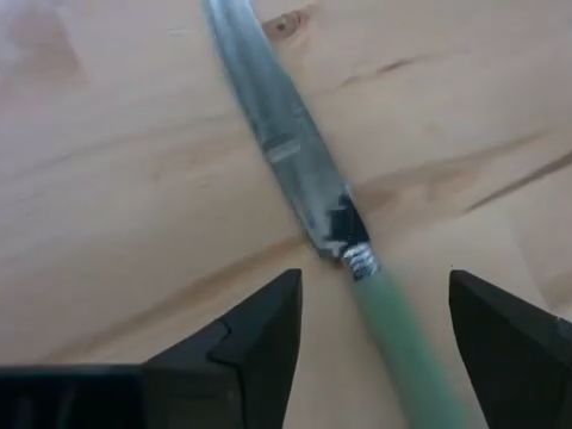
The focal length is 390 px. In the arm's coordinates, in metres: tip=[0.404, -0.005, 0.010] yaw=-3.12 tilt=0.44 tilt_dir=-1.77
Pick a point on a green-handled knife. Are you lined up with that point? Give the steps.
Green-handled knife: at (314, 215)
Spot straight below the gripper: (367, 280)
Offset right in the image ≈ -0.018 m
Offset up in the image ≈ 0.021 m
Image right, in the arm's axes = (cos(yaw), sin(yaw)) = (cos(-3.12), sin(-3.12)) = (-1.000, -0.022)
Image up, in the arm's axes = (-sin(yaw), cos(yaw)) = (0.022, -1.000)
Move = offset right * image right + offset up * image up = -0.018 * (-1.000, -0.022) + 0.021 * (0.022, -1.000) = (0.018, -0.021) m
Goal = tip + move = (0.404, -0.005) + (0.018, -0.021) = (0.422, -0.026) m
Length of the move = sqrt(0.018^2 + (-0.021)^2) = 0.028 m
Lined up (within 0.02 m)? 0.028 >= 0.02, so no
